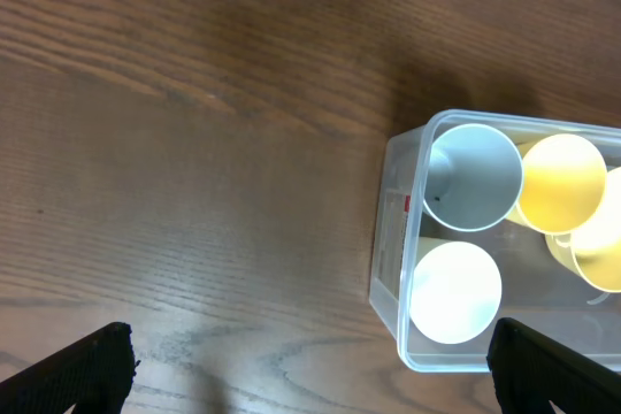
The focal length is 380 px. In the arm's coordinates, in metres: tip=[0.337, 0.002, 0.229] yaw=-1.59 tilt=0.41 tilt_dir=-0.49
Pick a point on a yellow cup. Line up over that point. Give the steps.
Yellow cup: pixel (566, 171)
Going straight down, the gripper lands at: (250, 221)
Gap right in the image ≈ 0.249 m
Gap up in the image ≈ 0.046 m
Image right, in the arm's axes = (cos(yaw), sin(yaw)) = (cos(-1.59), sin(-1.59)) = (-0.019, -1.000)
Image up, in the arm's axes = (-sin(yaw), cos(yaw)) = (1.000, -0.019)
Move = gap right * image right + gap up * image up = 0.249 * (-0.019, -1.000) + 0.046 * (1.000, -0.019) = (0.041, -0.250) m
New position = tip + move = (0.337, 0.002) + (0.041, -0.250) = (0.378, -0.248) m
Length of the move = sqrt(0.041^2 + (-0.250)^2) = 0.253 m
Already lined up (within 0.02 m)? 0.253 >= 0.02, so no
